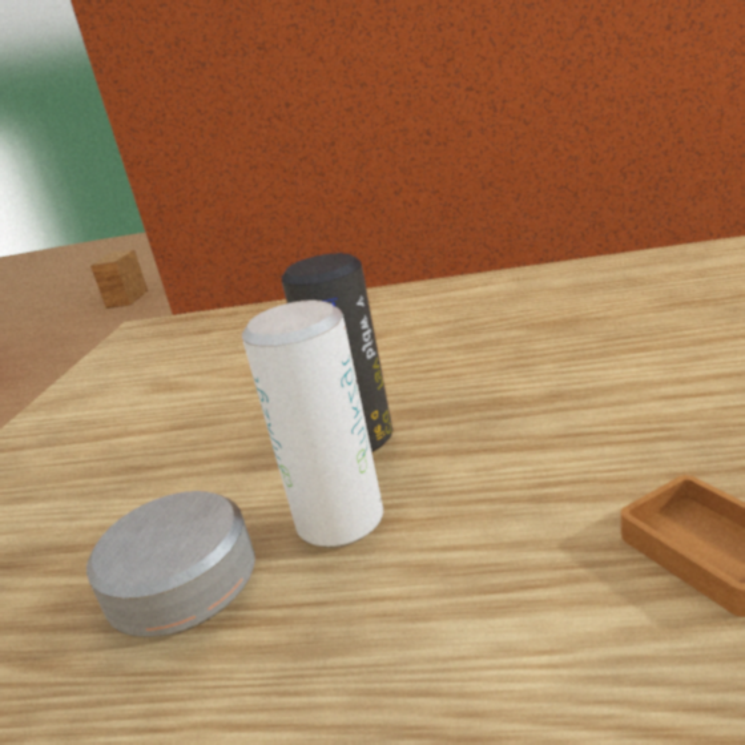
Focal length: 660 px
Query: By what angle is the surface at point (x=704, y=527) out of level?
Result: 0°
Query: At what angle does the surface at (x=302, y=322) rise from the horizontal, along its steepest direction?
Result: 2°
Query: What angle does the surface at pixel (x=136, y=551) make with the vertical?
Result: 90°
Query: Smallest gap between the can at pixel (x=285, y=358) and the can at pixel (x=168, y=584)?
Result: 0.027 m
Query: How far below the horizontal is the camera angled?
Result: 25°
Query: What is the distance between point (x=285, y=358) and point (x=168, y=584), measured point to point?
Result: 0.125 m
